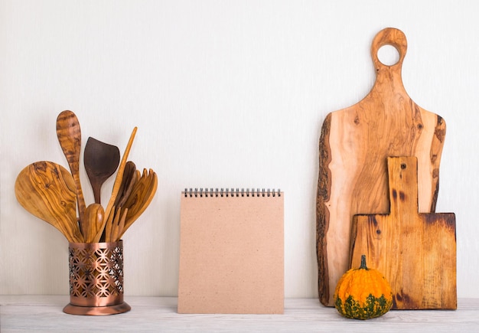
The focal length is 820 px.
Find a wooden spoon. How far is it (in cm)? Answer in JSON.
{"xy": [72, 153], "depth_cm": 147.8}
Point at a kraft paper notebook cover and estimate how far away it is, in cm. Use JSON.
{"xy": [231, 252], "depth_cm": 143.8}
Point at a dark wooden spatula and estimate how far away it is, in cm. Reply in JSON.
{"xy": [99, 164], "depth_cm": 151.8}
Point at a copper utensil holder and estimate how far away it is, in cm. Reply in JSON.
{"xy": [96, 279], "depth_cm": 141.5}
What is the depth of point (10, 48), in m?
1.584
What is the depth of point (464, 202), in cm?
154.1
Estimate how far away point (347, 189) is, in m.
1.513
